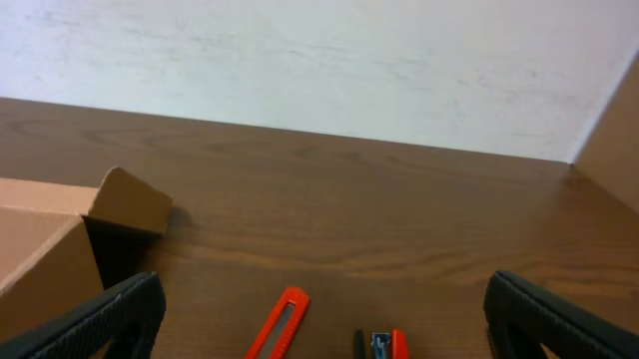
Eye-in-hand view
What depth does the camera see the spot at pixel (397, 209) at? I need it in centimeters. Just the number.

43.7

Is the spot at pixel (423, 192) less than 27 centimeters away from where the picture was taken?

Nope.

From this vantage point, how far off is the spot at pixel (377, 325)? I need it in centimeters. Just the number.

28.2

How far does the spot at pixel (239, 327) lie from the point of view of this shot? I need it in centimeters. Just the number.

26.4

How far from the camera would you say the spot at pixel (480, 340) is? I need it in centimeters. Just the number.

28.2

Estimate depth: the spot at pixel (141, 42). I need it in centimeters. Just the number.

52.2

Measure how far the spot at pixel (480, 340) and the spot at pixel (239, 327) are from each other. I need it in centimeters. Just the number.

20.9

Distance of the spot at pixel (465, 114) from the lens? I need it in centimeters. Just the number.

60.4

